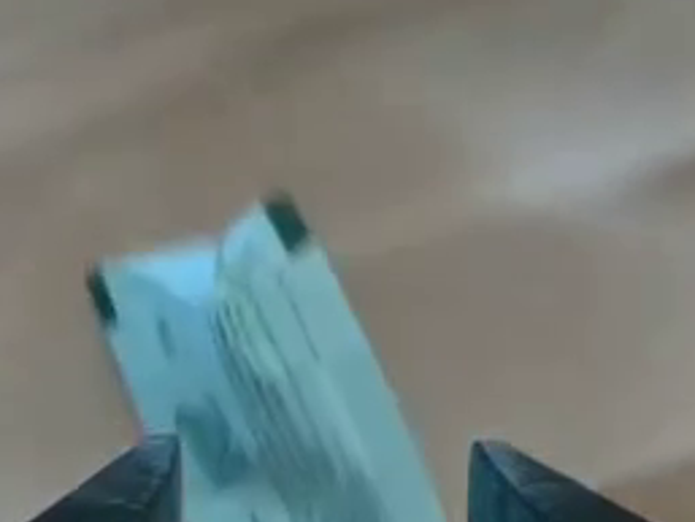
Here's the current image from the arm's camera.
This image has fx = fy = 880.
[request] What's the range from the camera to the surface at x=252, y=158?
A) 169 mm
B) 118 mm
[reply] B
[request] What distance separates the surface at x=642, y=339 from the camera?
A) 130 mm
B) 68 mm
[reply] A
[request] The surface at x=680, y=401 is how far from the surface at x=236, y=201?
A) 40 mm
B) 71 mm
[reply] B
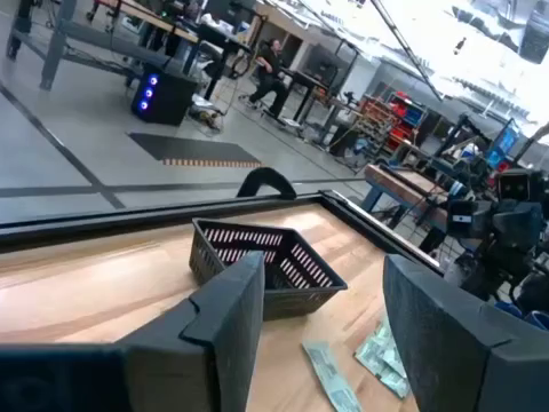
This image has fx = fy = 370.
[request] What's the range from the camera to the surface at x=502, y=23?
A) 2268 mm
B) 3763 mm
[reply] B
[request] What distance separates the surface at x=317, y=17 from the camera?
A) 2578 mm
B) 879 mm
C) 4415 mm
D) 1505 mm
[reply] C
[request] The surface at x=317, y=17 is how far from the surface at x=502, y=23?
A) 2957 mm
B) 2030 mm
[reply] B
